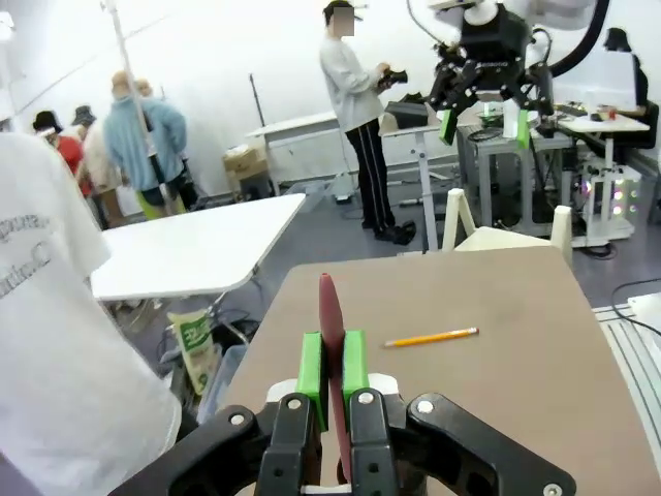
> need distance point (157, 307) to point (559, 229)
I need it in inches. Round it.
110 in
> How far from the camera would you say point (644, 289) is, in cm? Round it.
162 cm
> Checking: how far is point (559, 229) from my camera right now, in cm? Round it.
92 cm
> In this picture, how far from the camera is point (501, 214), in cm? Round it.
226 cm
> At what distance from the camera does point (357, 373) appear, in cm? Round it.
12 cm
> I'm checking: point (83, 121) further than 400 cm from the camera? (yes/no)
no
